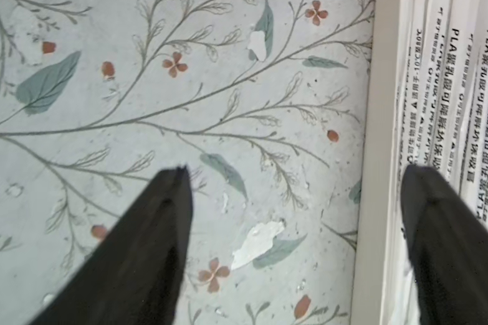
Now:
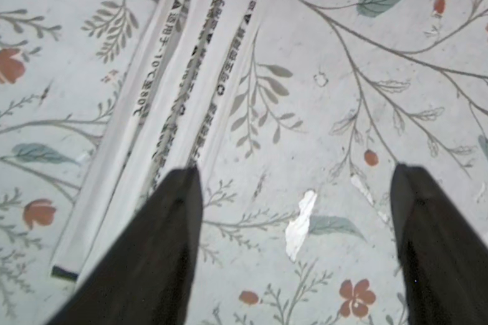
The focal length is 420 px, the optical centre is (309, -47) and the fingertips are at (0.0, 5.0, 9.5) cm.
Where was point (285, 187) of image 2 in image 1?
[18, 308]
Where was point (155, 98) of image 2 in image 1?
out of view
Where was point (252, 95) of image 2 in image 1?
out of view
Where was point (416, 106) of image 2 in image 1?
[125, 163]
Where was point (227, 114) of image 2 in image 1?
out of view
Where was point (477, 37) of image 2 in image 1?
[158, 77]
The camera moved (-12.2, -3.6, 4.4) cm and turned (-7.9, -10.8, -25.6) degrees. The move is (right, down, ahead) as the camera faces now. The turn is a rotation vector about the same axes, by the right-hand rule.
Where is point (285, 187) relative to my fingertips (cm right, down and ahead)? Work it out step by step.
Match in image 1: (18, 308)
Lens distortion: small
Without the rotation = (18, 308) rotated by (7.9, 10.8, 25.6) degrees = (50, 76)
Disparity in x = 50 - 285 = -235 px
Pixels from centre = 50 - 309 = -259 px
Depth = (focal length * move right - pixels from centre * move ahead) / disparity = (420 * (-12.2) - (-259) * 4.4) / (-235) = (-5124 - (-1139.6)) / (-235) = -3984.4 / (-235) = 17.0 cm
Right of the camera ≈ -0.9 cm
Down from the camera ≈ 9.0 cm
Offset = (right, down, depth) - fingertips = (-0.9, 9.0, 17.0) - (0.0, 5.0, 9.5) = (-0.9, 4.0, 7.5) cm
Between the fingers? no
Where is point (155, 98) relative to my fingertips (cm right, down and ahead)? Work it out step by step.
Match in image 1: out of view, so can't triangulate
Depth ≈ 16.2 cm
Right of the camera ≈ -5.9 cm
Down from the camera ≈ 5.2 cm
Offset = (right, down, depth) - fingertips = (-5.9, 5.2, 16.2) - (0.0, 5.0, 9.5) = (-5.9, 0.2, 6.7) cm
Between the fingers? no
